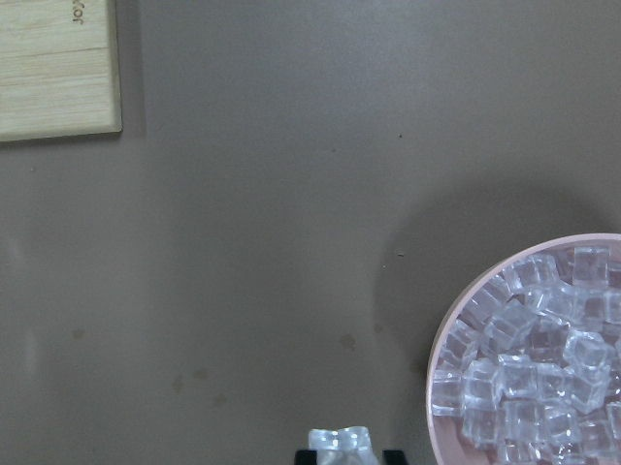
Along the viewing direction, how far away is pixel [230, 418] (inches)? Digits only.
Answer:
14.5
Depth of pixel [145, 191] from the viewer (inches)? Digits only.
Answer:
14.7
At what distance from the camera does pixel [568, 268] appear (inches)? Digits only.
Answer:
10.9
For this image, determine the depth of pixel [18, 396]. In inches, please. Digits only.
Answer:
15.0
